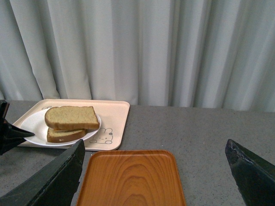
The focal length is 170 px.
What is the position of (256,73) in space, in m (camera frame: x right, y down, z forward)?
(0.413, -0.109, 0.589)

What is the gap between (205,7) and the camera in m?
0.514

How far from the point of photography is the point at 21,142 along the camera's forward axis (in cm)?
44.0

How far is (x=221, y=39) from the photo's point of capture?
56.0 centimetres

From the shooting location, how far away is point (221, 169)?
421 mm

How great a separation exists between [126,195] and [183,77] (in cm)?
44.9

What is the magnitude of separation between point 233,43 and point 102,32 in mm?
432

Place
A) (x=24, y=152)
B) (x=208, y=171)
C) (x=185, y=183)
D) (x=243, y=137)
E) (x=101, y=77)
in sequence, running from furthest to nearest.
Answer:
(x=101, y=77)
(x=243, y=137)
(x=24, y=152)
(x=208, y=171)
(x=185, y=183)

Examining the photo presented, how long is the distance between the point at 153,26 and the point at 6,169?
0.574m

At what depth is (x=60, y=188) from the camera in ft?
0.238

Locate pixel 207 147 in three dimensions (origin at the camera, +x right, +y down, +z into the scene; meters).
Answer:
(0.198, 0.121, 0.484)

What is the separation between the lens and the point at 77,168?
87mm

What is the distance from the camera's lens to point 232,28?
53.4 centimetres

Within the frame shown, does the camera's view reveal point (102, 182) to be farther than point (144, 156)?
No

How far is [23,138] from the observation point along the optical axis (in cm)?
44.7

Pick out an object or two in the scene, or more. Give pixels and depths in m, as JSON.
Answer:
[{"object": "plate", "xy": [30, 123], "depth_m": 0.553}]

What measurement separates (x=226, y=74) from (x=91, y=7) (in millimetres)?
511

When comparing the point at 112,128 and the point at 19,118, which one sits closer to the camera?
the point at 112,128
